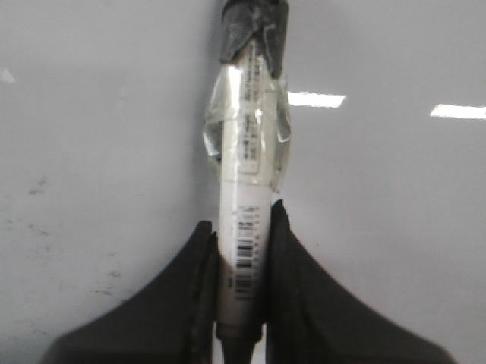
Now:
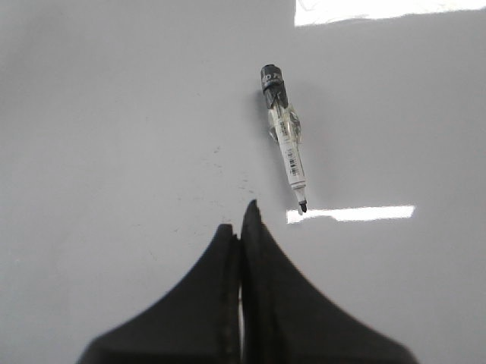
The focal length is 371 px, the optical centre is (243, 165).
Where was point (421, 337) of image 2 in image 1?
out of view
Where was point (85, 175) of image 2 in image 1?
out of view
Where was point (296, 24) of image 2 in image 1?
out of view
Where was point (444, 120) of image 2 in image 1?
out of view
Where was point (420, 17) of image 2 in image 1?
out of view
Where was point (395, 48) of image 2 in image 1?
out of view
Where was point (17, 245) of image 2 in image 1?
out of view
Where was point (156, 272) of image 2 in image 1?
out of view
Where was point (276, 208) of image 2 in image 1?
hidden
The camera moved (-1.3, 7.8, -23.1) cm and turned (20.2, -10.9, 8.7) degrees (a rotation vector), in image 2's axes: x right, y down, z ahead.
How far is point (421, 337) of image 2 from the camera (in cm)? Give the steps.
In image 1: out of view, so can't triangulate
Depth by eye ≈ 31.3 cm
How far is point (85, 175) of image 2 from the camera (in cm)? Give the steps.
In image 1: out of view, so can't triangulate
Depth by eye ≈ 35.8 cm
